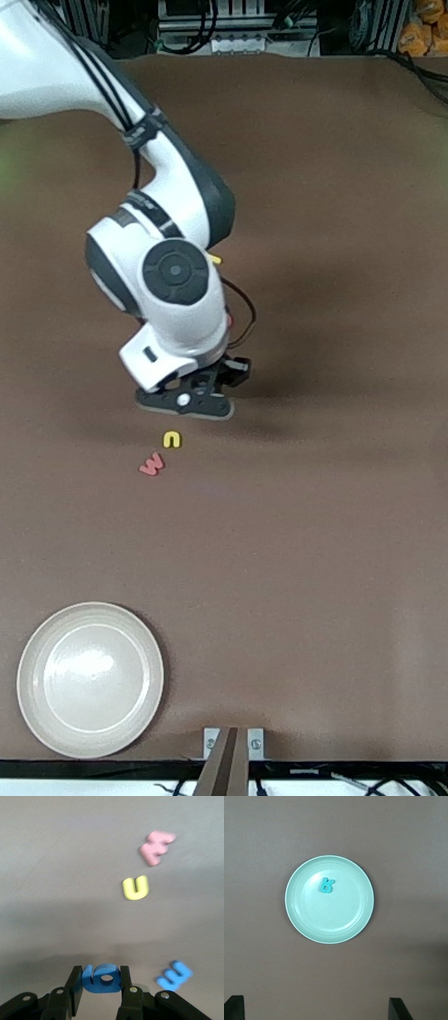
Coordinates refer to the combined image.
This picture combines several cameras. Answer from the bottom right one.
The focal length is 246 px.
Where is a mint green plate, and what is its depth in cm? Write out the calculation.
Location: (307, 924)
Endpoints: (284, 899), (374, 899)
Size in pixels = 374 − 284 = 90 px
Real size ≈ 20.1 cm
Distance = focal length × real size ÷ size in pixels = 246 × 20.1 ÷ 90 = 54.9 cm
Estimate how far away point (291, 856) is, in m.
0.562
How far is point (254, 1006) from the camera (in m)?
0.633
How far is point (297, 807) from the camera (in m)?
0.543
